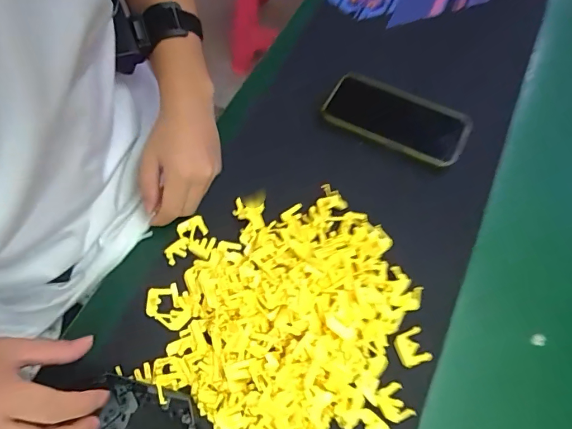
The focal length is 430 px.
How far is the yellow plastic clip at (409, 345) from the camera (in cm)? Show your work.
Endpoints: (404, 331), (419, 365)
Physical span ≈ 3.4 cm
Span in the image = √((419 - 404)² + (365 - 331)²) = 37 px
Depth = focal length × physical span / span in the image = 430 × 3.4 / 37 = 39.5 cm
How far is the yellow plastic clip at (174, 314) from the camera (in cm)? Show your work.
Endpoints: (175, 282), (175, 331)
Physical span ≈ 4.8 cm
Span in the image = 331 - 282 = 49 px
Depth = focal length × physical span / span in the image = 430 × 4.8 / 49 = 42.1 cm
